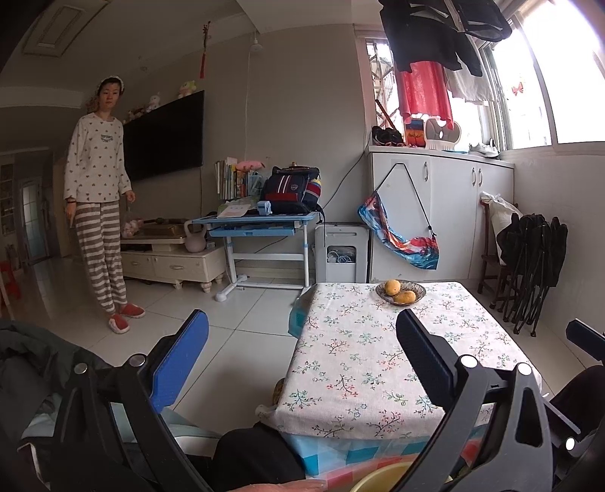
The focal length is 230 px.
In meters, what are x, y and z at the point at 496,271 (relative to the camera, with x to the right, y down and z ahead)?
(1.423, 0.188, 1.252)

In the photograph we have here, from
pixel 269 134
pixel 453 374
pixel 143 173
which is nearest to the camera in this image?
pixel 453 374

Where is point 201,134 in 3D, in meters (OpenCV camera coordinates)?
(-0.837, -0.941, 1.674)

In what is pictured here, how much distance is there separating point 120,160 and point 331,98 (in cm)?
154.2

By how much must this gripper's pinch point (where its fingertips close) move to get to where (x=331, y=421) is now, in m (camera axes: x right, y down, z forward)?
(0.044, 0.218, 0.135)

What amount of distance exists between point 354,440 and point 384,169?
1424 mm

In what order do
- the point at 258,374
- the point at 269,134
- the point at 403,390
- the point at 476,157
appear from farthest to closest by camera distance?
the point at 269,134, the point at 476,157, the point at 258,374, the point at 403,390

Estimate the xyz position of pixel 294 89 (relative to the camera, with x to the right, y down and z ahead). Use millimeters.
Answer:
(-53, -1201, 1506)

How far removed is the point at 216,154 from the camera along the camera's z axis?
68.57 inches

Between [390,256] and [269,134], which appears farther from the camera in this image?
[269,134]

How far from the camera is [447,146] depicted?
4.778 feet

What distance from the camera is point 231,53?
4.794ft

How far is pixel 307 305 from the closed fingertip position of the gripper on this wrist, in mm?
661

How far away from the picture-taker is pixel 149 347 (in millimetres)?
975

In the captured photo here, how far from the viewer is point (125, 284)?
5.837 ft

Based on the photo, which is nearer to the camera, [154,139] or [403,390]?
[403,390]

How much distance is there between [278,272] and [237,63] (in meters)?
1.858

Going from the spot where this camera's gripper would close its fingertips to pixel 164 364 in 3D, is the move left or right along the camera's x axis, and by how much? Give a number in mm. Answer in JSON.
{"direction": "left", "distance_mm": 50}

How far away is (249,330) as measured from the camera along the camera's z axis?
1206 mm

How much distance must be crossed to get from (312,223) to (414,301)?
1079 mm

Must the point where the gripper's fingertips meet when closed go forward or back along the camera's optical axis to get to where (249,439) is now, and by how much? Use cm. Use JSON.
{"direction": "forward", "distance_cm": 11.7}

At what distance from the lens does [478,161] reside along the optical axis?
1206 mm

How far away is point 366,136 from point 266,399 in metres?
1.705

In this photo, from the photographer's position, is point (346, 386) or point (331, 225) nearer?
point (346, 386)

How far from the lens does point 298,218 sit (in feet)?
4.118

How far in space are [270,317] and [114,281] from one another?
1.080 metres

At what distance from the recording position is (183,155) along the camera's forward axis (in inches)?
68.95
